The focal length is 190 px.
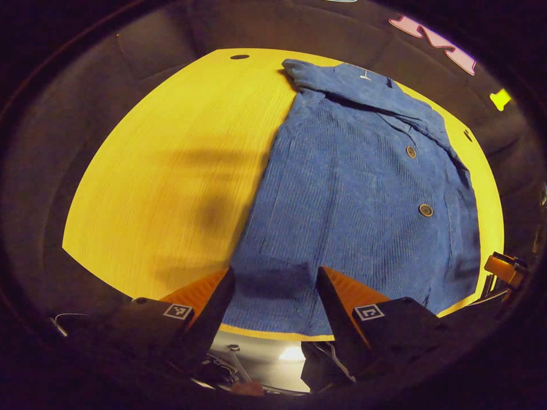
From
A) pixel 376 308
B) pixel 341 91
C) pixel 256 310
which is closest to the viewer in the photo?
pixel 376 308

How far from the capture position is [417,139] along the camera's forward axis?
239 millimetres

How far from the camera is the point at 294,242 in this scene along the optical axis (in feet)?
0.552

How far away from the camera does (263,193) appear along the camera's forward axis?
0.610 ft

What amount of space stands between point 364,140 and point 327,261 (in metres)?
0.188

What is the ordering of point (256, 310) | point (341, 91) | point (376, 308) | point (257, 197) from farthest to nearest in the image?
point (341, 91) → point (257, 197) → point (256, 310) → point (376, 308)

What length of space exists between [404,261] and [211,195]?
0.232m

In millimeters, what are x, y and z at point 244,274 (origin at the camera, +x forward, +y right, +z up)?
(153, -26, -72)

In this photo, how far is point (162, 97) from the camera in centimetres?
26.7

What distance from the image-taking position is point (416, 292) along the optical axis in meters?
0.141

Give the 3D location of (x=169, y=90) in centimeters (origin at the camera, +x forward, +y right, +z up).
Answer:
(27.7, -23.0, 28.8)

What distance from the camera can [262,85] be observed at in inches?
11.14

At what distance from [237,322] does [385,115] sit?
0.417m

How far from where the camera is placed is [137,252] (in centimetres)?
16.2

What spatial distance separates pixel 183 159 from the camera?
20.9cm

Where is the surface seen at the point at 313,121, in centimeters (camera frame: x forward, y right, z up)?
(23.0, 5.6, 13.6)

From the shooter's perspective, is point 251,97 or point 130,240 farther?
point 251,97

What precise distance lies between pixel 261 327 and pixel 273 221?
11.9 cm

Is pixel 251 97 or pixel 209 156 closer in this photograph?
pixel 209 156

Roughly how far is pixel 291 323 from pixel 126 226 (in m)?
0.225

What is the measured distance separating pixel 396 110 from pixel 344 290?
36.8 centimetres

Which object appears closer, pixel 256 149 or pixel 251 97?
pixel 256 149

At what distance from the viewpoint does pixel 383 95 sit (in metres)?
0.281
